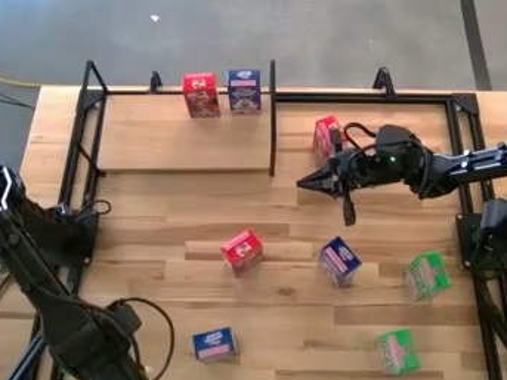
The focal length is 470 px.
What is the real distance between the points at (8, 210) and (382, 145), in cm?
57.7
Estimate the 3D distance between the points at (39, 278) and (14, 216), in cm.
8.9
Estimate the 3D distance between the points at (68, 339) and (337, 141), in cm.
55.7
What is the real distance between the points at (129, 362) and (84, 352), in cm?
8.9
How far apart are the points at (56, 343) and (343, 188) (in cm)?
53.0
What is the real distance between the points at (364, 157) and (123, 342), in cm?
51.4
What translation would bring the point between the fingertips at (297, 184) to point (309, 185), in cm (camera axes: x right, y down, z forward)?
2.2, 0.2, -1.3
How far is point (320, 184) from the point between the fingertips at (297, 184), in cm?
4.6
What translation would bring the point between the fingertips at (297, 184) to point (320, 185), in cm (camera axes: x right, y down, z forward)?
4.1, 0.2, -2.2
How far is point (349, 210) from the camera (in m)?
0.85
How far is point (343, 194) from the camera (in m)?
0.89
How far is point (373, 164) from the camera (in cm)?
87.2
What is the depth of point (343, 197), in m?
0.89
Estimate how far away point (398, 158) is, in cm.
81.0
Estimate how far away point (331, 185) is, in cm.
87.3
